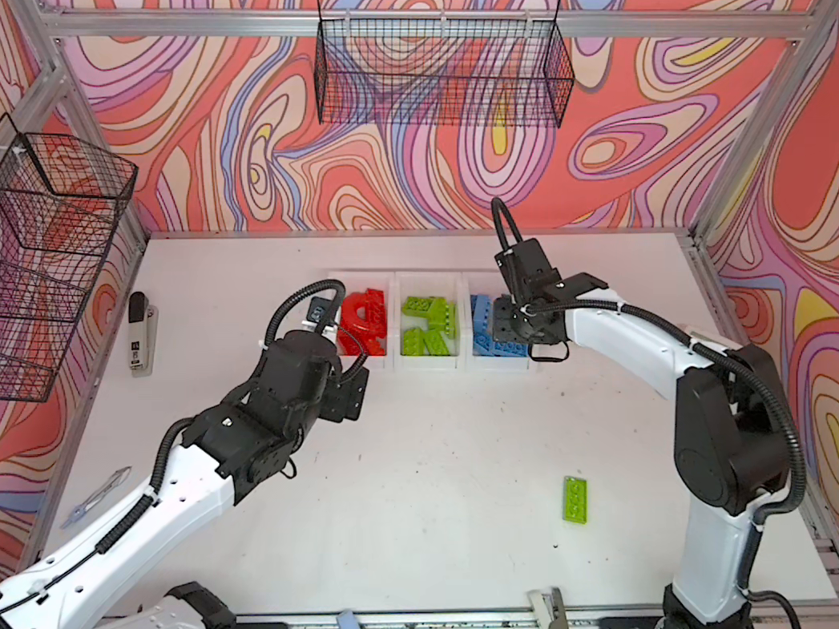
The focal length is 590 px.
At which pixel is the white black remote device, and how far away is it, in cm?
(143, 317), 104.0 cm
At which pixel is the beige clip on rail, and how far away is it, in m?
(552, 623), 0.752 m
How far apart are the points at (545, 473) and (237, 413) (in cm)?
54.3
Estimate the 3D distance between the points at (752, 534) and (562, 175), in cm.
77.5
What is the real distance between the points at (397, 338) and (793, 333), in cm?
67.3
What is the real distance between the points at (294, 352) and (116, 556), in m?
0.22
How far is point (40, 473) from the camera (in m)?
0.93
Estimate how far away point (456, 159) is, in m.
1.16
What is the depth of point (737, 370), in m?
0.55
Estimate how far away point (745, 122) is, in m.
1.09
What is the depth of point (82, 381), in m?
1.05
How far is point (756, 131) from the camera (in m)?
1.08
